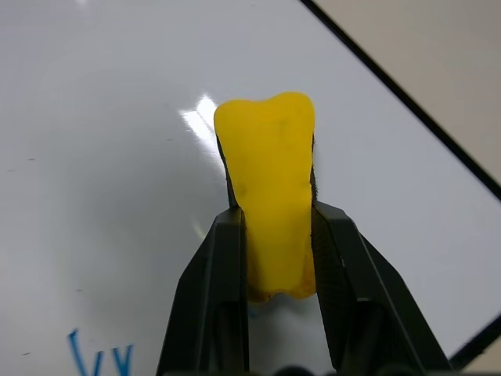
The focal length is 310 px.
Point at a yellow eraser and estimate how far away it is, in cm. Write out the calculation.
Location: (264, 136)
Edge pixels: (262, 101), (291, 295)
Apparent size = √((291 - 262)² + (295 - 101)²) = 196 px
Physical size ≈ 6.2 cm
Depth = focal length × physical size / apparent size = 310 × 6.2 / 196 = 9.8 cm
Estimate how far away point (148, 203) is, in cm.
12.8
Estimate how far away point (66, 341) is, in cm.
11.7
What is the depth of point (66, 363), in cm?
11.5
